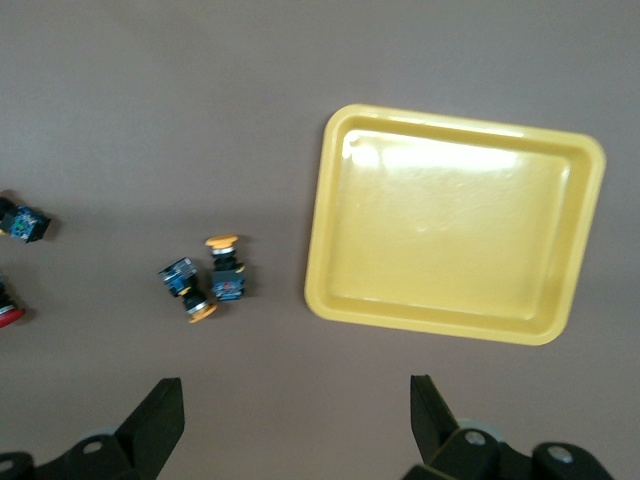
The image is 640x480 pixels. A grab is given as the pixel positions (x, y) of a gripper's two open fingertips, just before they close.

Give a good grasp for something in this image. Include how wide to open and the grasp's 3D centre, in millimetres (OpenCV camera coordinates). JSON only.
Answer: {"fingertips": [[177, 304], [209, 274]], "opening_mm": 61, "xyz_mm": [-169, 63, 506]}

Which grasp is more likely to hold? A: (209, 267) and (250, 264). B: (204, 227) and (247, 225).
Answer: A

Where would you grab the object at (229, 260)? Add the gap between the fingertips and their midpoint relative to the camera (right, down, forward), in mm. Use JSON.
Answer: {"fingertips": [[208, 266], [251, 265]], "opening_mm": 56, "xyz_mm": [-120, 32, 501]}

